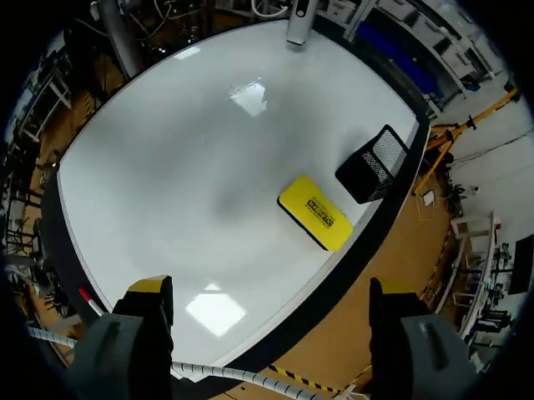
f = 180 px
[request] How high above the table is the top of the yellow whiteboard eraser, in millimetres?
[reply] 26 mm.
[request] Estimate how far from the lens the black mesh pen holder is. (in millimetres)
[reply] 271 mm.
